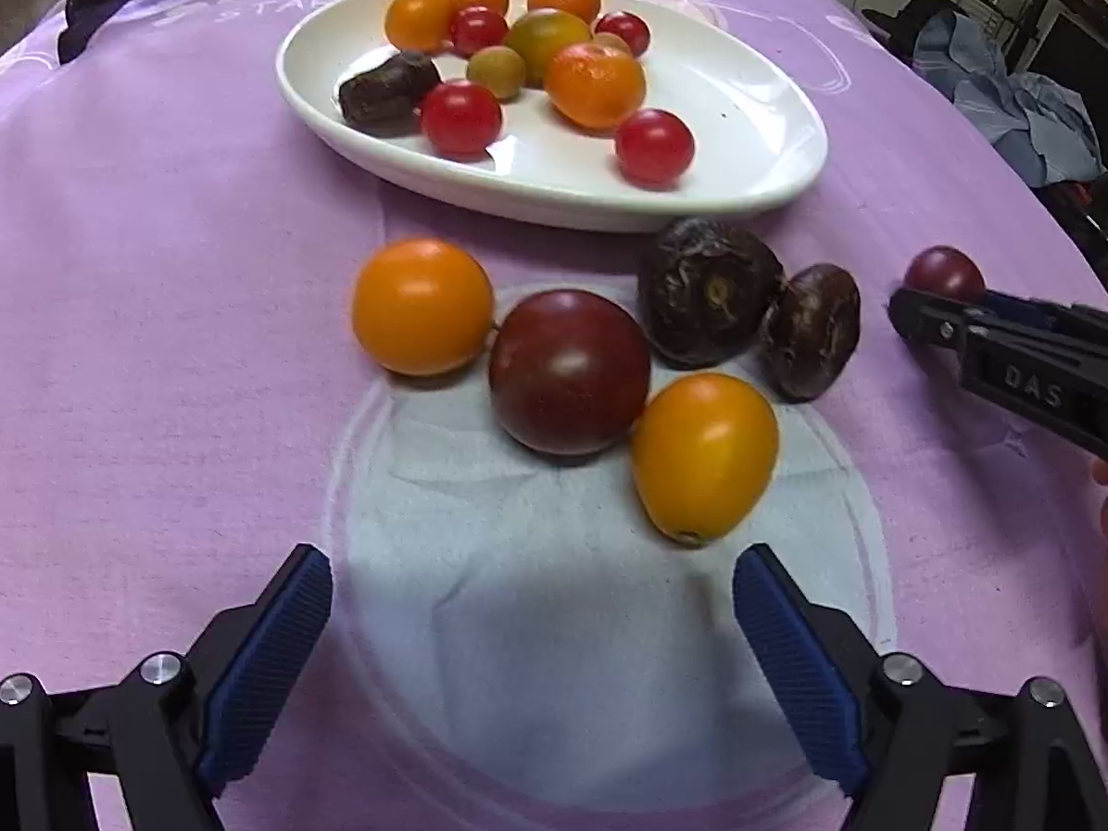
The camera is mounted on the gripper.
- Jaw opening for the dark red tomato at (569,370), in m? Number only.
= 0.039
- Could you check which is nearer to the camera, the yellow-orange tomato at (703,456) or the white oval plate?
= yellow-orange tomato
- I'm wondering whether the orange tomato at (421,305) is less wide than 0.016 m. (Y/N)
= N
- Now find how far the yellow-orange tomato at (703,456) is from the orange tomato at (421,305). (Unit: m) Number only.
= 0.077
